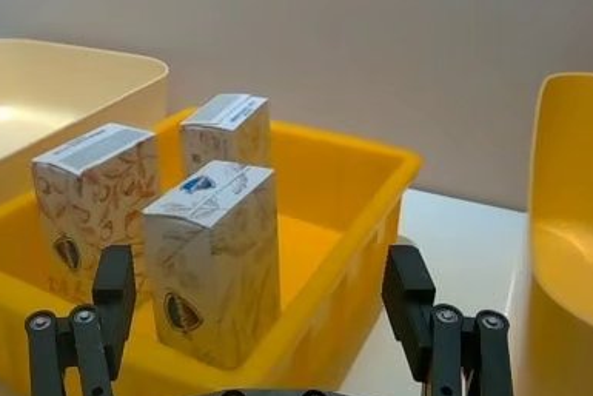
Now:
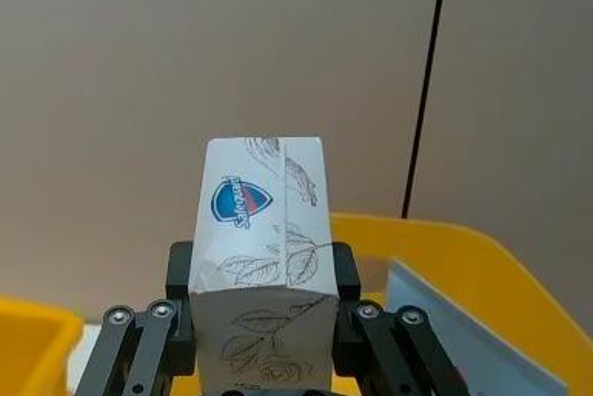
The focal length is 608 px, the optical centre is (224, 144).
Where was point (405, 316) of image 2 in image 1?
on the gripper
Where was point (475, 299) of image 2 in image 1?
out of view
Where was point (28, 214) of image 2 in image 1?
[359, 75]
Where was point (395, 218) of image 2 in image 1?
out of view
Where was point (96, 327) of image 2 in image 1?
[411, 192]
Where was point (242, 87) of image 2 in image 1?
out of view
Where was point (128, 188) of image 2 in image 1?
[464, 53]
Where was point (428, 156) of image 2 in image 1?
out of view
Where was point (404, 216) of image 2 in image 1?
out of view
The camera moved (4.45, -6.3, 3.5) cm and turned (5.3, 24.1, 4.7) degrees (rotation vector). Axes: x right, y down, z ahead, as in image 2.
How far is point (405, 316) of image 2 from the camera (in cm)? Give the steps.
In image 1: it moves with the camera, so can't triangulate
Estimated depth ≈ 14.8 cm
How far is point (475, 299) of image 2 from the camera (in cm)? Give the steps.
In image 1: out of view, so can't triangulate
Estimated depth ≈ 41.0 cm
